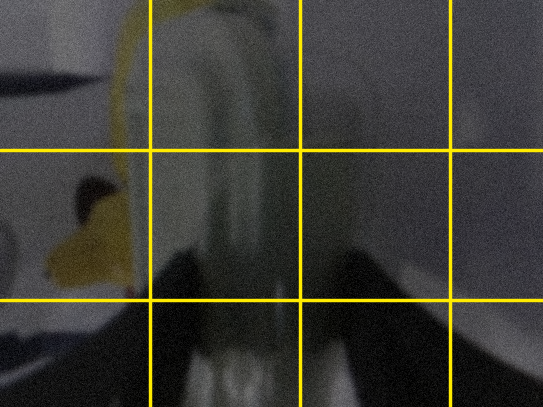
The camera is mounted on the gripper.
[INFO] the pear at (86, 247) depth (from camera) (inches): 10.5
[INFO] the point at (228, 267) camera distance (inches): 4.0
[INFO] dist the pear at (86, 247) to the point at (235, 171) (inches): 8.0
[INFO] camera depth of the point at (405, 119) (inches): 4.9
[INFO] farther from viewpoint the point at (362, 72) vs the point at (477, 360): point at (362, 72)
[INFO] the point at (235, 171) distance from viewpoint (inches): 3.9
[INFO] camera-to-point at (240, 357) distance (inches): 4.1
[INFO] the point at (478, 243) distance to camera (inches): 4.3
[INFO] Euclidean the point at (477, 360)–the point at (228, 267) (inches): 2.2
